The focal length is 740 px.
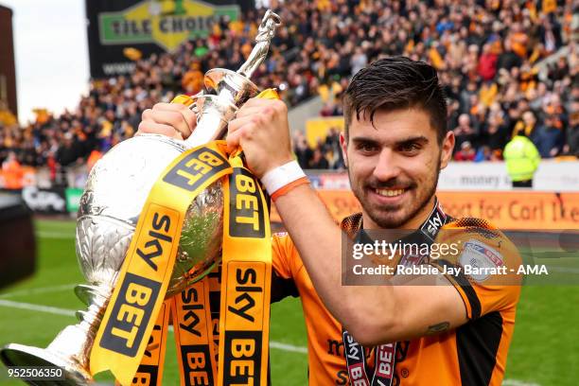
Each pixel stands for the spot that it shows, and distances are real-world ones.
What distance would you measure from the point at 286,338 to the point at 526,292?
2892 mm

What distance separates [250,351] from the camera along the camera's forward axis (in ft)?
5.34

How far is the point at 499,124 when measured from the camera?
12.5 metres

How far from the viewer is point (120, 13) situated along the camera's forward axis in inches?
1185

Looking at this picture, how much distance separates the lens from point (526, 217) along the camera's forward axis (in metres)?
9.88

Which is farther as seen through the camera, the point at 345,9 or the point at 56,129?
the point at 56,129

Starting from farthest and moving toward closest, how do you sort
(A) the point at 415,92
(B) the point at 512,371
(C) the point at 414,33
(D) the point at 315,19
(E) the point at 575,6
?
(D) the point at 315,19, (C) the point at 414,33, (E) the point at 575,6, (B) the point at 512,371, (A) the point at 415,92

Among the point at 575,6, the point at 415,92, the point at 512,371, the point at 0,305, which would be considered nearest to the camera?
the point at 415,92

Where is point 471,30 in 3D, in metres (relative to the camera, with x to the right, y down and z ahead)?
(3.83, -3.41, 15.63)

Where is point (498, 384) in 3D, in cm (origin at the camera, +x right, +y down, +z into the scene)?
(51, 46, 180)

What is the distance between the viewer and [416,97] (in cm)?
169

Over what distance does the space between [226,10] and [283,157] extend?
2913 centimetres

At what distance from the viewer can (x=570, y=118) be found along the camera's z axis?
1159 cm

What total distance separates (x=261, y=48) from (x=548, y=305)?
613cm

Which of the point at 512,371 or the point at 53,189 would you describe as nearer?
the point at 512,371

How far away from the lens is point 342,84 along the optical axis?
17.5 metres

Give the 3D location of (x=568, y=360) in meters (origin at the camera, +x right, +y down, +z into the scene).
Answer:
(2.04, 1.23, 5.44)

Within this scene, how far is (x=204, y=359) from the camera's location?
1.87 meters

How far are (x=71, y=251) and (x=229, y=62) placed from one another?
1070 cm

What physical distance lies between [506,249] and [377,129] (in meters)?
0.43

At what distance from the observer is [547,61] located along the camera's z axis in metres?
14.3

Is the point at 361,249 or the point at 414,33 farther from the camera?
the point at 414,33

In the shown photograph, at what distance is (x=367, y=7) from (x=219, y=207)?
724 inches
